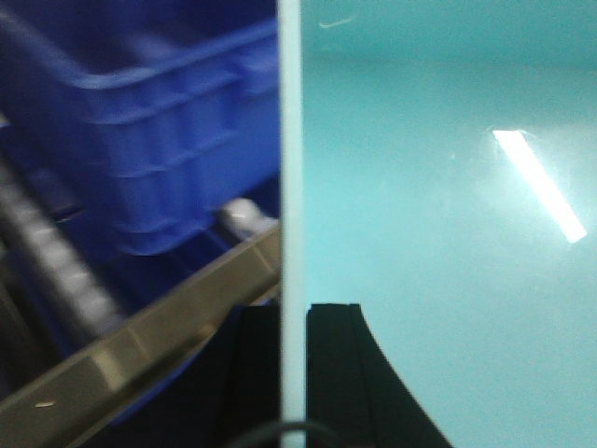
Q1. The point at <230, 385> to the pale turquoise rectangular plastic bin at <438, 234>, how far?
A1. 141 mm

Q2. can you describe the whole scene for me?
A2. the camera looks down past a dark gripper at the bottom, with the pale rim of a turquoise container running straight up the middle. the container's smooth inside fills the right half and has a bright streak of reflected light. on the left, out of focus, there's a deep blue plastic bin and a metallic bar running diagonally.

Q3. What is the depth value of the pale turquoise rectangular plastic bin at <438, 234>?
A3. 199 mm

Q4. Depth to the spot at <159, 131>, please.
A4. 337 mm

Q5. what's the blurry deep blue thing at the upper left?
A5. a blue plastic bin

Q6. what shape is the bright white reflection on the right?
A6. it's a thin, straight slanted streak.

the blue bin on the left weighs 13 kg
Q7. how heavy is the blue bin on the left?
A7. it weighs 13 kg.

